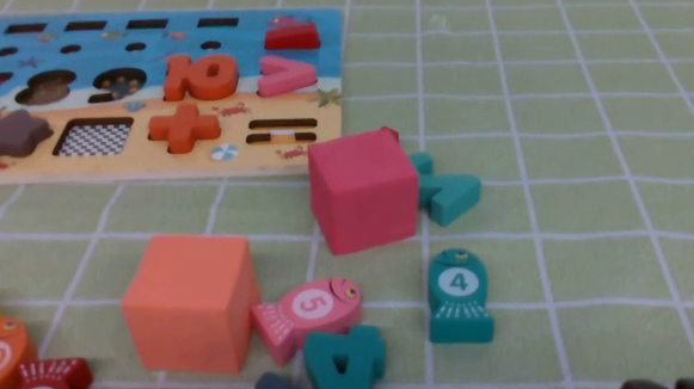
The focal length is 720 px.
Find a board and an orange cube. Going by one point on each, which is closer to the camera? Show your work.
Board: pixel (86, 73), depth ≈ 43.8 cm
Orange cube: pixel (192, 294), depth ≈ 25.5 cm
Depths: 25.5 < 43.8
Closer to the camera: orange cube
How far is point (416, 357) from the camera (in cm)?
27.2
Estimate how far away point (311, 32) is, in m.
0.449
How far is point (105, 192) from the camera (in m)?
0.353
